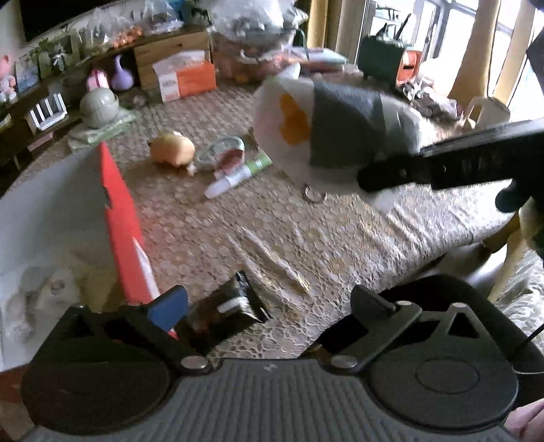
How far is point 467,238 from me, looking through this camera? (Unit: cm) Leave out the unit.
30.8

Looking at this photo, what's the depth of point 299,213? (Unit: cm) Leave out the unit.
31.5

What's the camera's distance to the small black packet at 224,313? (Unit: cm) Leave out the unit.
21.0

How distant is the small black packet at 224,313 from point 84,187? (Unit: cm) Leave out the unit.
22.7

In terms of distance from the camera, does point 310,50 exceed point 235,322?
Yes.

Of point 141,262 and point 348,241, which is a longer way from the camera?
point 348,241

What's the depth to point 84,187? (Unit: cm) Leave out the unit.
24.9

